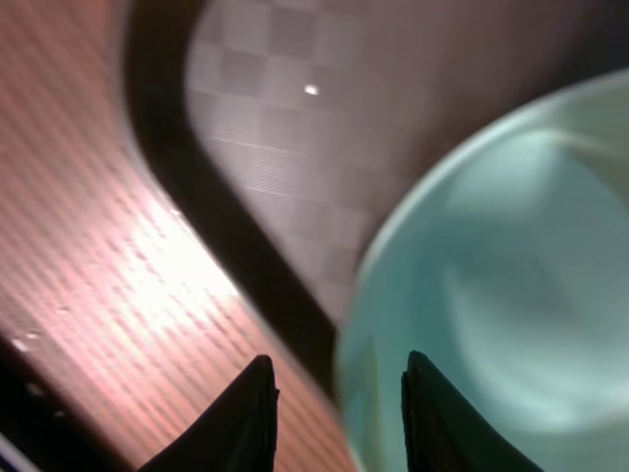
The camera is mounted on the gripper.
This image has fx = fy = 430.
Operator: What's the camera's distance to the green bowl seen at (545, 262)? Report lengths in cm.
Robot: I'd estimate 11.8 centimeters.
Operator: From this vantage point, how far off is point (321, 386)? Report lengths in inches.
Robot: Depth: 5.8 inches.
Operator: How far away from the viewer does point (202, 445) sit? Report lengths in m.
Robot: It's about 0.063 meters away.
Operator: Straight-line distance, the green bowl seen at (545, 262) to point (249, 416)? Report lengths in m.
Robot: Best guess: 0.092 meters.
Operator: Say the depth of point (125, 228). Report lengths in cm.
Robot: I'd estimate 14.0 centimeters.
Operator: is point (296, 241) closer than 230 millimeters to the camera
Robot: Yes.
